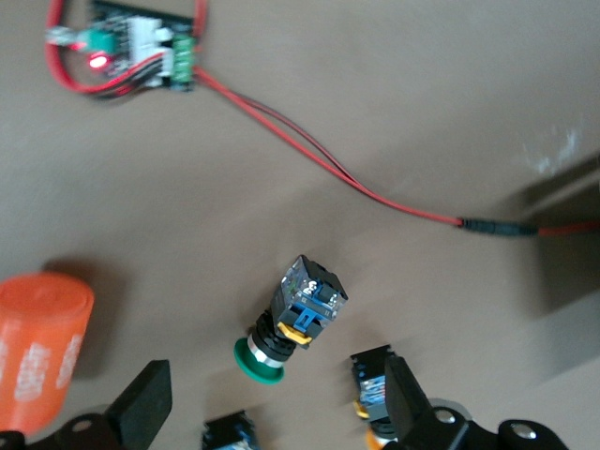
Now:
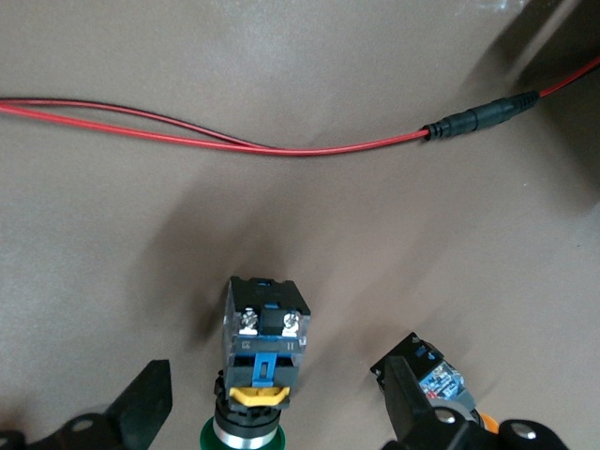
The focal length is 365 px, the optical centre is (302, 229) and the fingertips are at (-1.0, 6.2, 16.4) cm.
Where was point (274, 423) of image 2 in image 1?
[287, 357]
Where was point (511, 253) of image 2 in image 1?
[475, 322]
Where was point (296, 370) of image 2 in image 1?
[321, 330]
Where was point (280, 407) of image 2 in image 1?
[299, 348]
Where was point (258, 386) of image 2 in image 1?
[295, 328]
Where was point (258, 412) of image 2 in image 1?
[284, 344]
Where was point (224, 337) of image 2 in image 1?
[281, 290]
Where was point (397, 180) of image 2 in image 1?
[428, 243]
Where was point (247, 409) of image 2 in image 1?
[279, 339]
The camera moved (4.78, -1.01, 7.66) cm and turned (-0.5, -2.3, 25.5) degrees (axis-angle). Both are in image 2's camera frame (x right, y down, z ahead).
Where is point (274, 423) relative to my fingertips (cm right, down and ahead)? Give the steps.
In image 1: (287, 357)
Lens distortion: small
With the camera's turn undone = (287, 357) rotated by (0.5, 2.3, -25.5) degrees = (357, 345)
Disparity in x = 357 - 274 = 83 px
Pixels from centre = 357 - 302 = 55 px
Depth = (focal length × move right - pixels from centre × move ahead) / disparity = (365 × 4.78 - 55 × 7.66) / 83 = (1744.7 - 421.3) / 83 = 1323.4 / 83 = 15.9 cm
Right of the camera = (x - centre x) × depth / focal length = (274 - 302) × 15.9 / 365 = -1.2 cm
Down from the camera = (y - centre y) × depth / focal length = (423 - 229) × 15.9 / 365 = 8.5 cm
Offset = (right, down, depth) - fingertips = (-1.2, 8.5, 15.9) - (-1.0, 6.2, 16.4) = (-0.2, 2.3, -0.5) cm
Would the fingertips close on that exact spot? no
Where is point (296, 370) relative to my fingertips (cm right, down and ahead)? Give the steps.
In image 1: (321, 330)
Lens distortion: small
With the camera's turn undone = (321, 330) rotated by (0.5, 2.3, -25.5) degrees = (376, 306)
Disparity in x = 376 - 296 = 80 px
Pixels from centre = 376 - 302 = 74 px
Depth = (focal length × move right - pixels from centre × move ahead) / disparity = (365 × 4.78 - 74 × 7.66) / 80 = (1744.7 - 566.84) / 80 = 1177.86 / 80 = 14.7 cm
Right of the camera = (x - centre x) × depth / focal length = (296 - 302) × 14.7 / 365 = -0.2 cm
Down from the camera = (y - centre y) × depth / focal length = (370 - 229) × 14.7 / 365 = 5.7 cm
Offset = (right, down, depth) - fingertips = (-0.2, 5.7, 14.7) - (-1.0, 6.2, 16.4) = (0.8, -0.5, -1.7) cm
Would the fingertips close on that exact spot? yes
